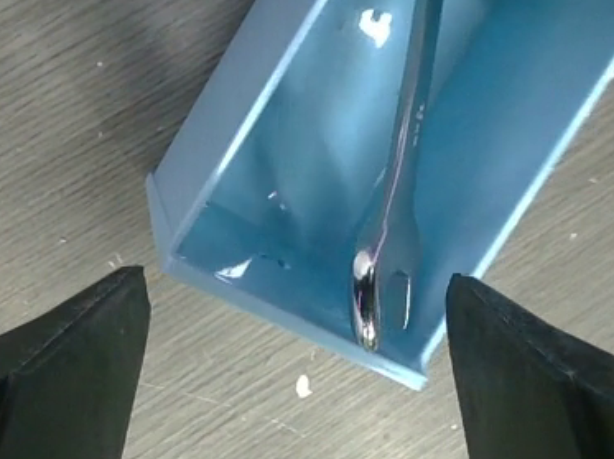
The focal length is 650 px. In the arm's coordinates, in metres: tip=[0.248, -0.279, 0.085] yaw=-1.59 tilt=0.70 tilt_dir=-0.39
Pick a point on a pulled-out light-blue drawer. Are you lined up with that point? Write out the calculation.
Pulled-out light-blue drawer: at (262, 183)
Spot straight below the gripper: (245, 224)
Offset right in the picture ≈ 0.010 m
Offset up in the picture ≈ 0.010 m
Picture right, in the arm's axes = (cos(yaw), sin(yaw)) = (cos(-1.59), sin(-1.59)) = (-0.019, -1.000)
Picture up, in the arm's axes = (-sin(yaw), cos(yaw)) = (1.000, -0.019)
Move = offset right · picture right + offset up · picture up = 0.010 · (-0.019, -1.000) + 0.010 · (1.000, -0.019) = (0.010, -0.010) m
New position = tip + move = (0.248, -0.279) + (0.010, -0.010) = (0.258, -0.289) m
Length of the move = √(0.010² + (-0.010)²) = 0.014 m
Lined up (within 0.02 m)? 0.014 < 0.02, so yes
